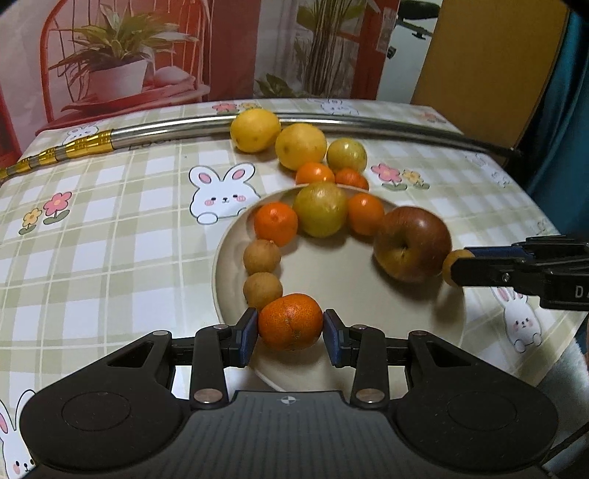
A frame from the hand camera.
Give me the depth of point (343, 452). 43 mm
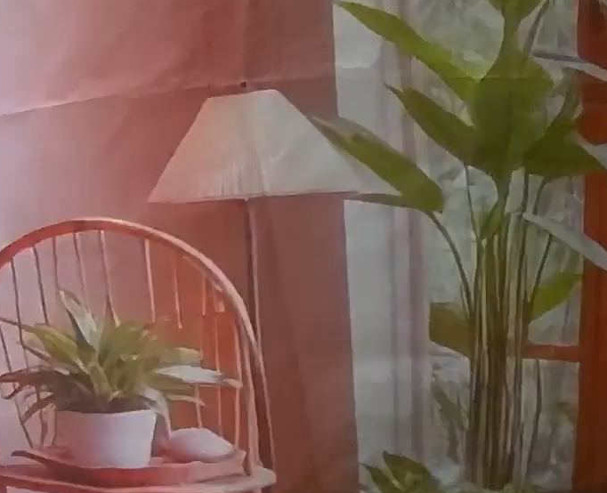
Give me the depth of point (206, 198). 840 mm
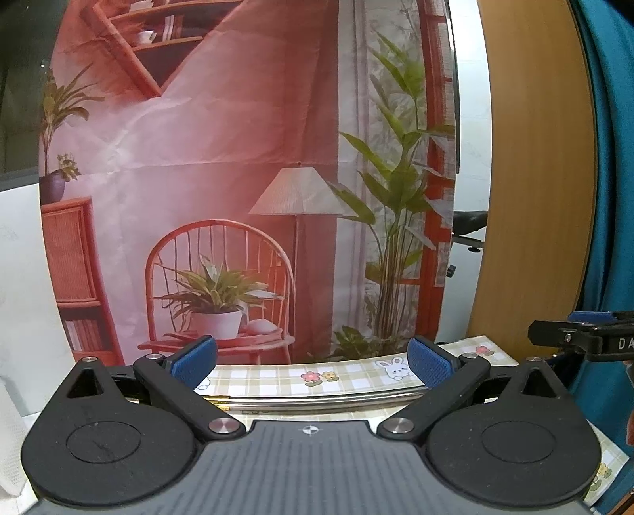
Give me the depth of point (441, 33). 632 mm
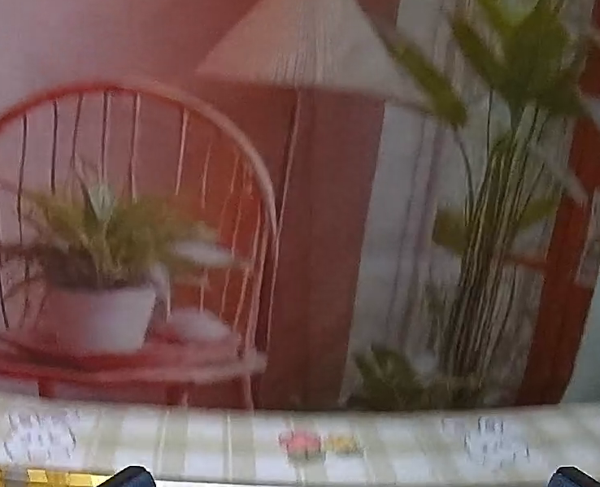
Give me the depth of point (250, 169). 702 mm
